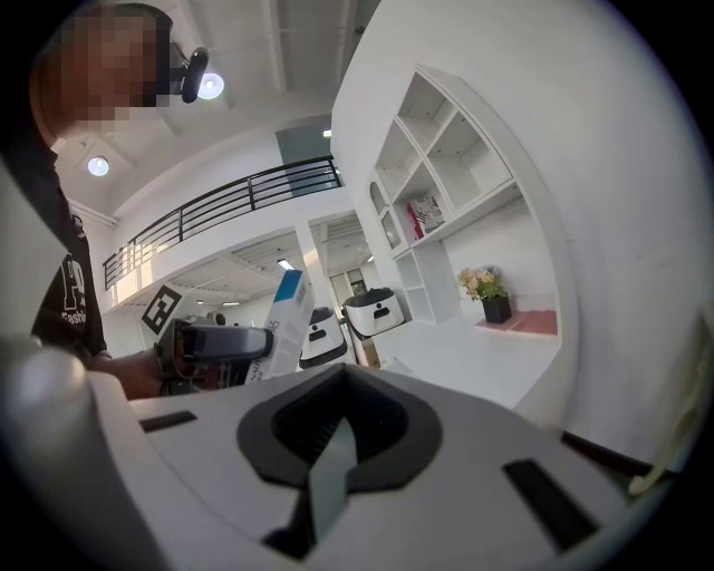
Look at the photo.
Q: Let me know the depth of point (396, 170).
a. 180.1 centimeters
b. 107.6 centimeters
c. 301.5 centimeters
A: b
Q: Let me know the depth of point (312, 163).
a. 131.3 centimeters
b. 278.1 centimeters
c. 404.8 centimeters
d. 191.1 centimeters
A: b
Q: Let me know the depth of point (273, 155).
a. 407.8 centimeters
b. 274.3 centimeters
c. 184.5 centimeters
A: b
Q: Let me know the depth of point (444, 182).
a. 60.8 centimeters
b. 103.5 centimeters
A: a
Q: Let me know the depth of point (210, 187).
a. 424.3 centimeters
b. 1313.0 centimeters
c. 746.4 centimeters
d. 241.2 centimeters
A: d
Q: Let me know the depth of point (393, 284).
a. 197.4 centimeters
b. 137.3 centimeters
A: a
